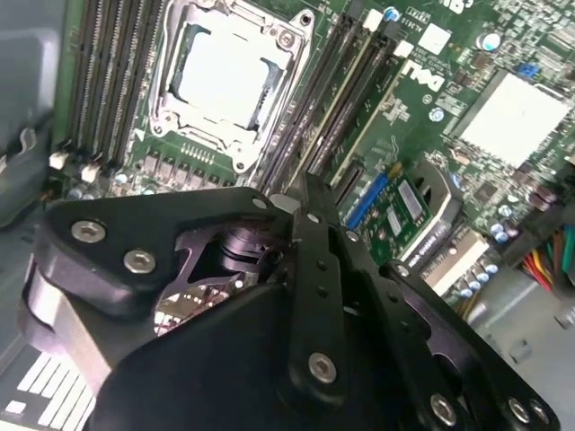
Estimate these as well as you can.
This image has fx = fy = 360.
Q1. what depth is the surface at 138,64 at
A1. 20.1cm

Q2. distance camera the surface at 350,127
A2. 21.3cm

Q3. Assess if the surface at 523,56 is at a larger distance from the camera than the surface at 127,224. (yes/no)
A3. yes

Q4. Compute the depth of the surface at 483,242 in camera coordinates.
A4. 24.0cm

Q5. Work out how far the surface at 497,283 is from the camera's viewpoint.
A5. 26.5cm

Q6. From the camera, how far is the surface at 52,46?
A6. 19.7cm

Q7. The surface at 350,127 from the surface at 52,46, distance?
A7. 17.5cm

